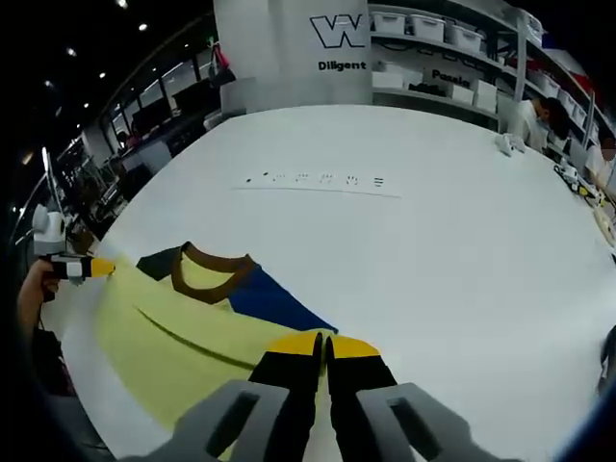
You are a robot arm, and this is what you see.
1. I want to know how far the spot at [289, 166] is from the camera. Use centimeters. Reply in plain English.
Relative to the camera, the spot at [289, 166] sits at a depth of 36.4 centimeters.
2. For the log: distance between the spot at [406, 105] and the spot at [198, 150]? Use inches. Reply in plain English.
The estimated distance from the spot at [198, 150] to the spot at [406, 105] is 85.5 inches.
